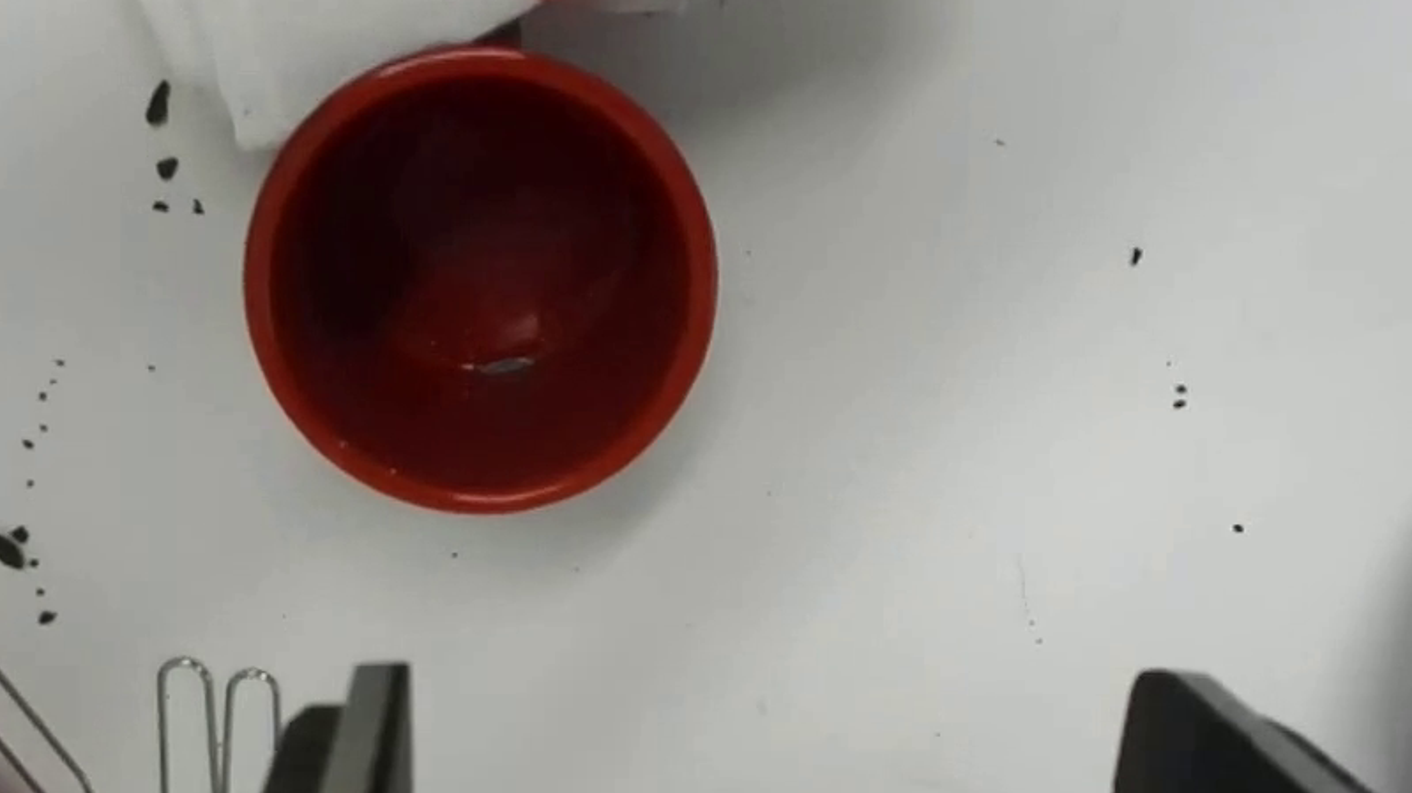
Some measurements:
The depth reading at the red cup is 326mm.
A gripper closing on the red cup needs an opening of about 92mm.
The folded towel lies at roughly 247mm from the camera.
